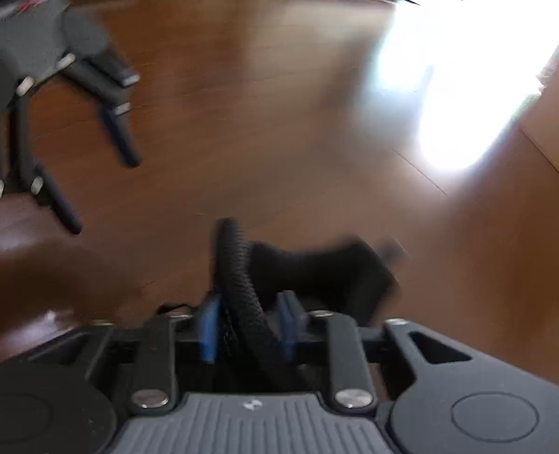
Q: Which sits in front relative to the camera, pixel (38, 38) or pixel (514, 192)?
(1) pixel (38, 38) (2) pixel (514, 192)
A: (1)
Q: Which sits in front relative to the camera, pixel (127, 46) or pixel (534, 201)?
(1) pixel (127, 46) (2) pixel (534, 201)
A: (1)
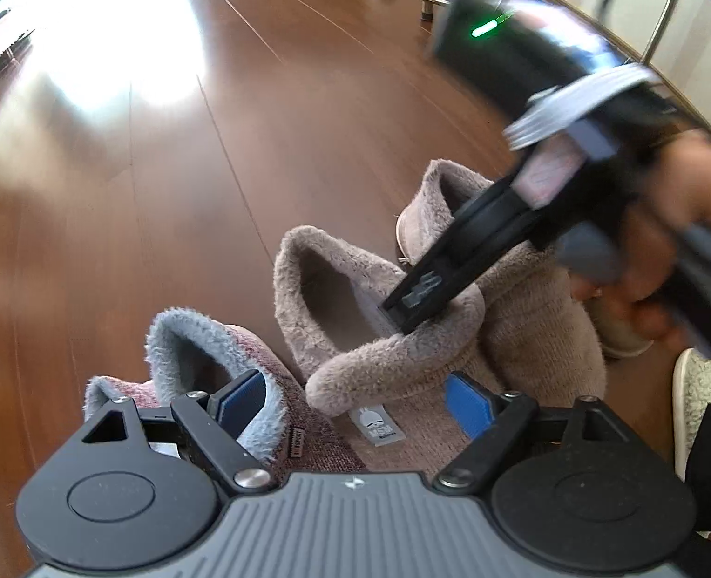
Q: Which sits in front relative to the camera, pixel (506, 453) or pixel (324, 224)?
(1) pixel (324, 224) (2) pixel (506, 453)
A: (2)
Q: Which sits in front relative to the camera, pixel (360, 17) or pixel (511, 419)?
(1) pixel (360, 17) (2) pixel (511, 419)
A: (2)
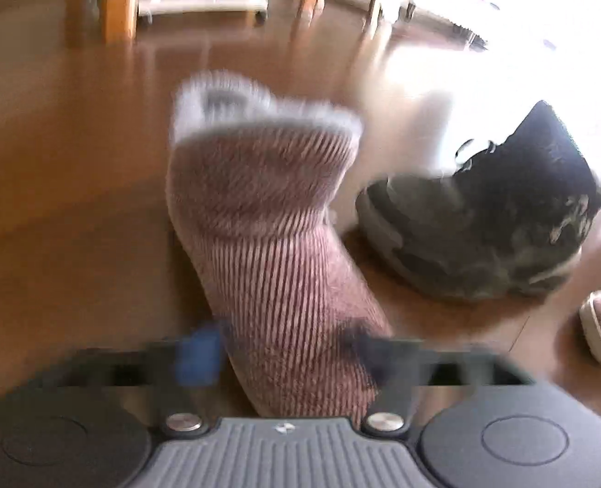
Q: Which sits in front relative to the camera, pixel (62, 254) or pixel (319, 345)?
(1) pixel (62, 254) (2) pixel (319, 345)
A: (2)
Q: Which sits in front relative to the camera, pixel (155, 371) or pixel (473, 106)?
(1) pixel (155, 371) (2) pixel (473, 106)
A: (1)
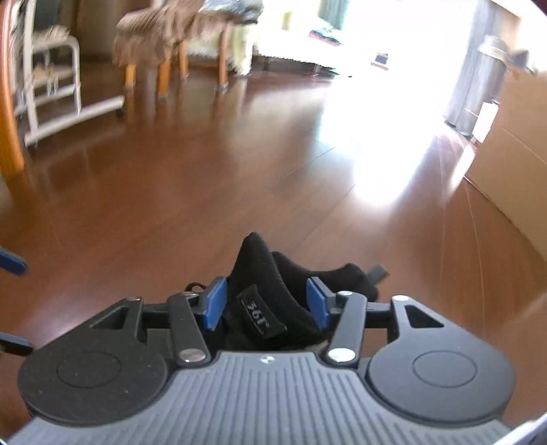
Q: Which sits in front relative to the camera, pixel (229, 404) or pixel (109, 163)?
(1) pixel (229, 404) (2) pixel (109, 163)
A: (1)
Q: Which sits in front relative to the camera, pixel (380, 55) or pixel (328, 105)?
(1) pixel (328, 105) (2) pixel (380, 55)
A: (1)
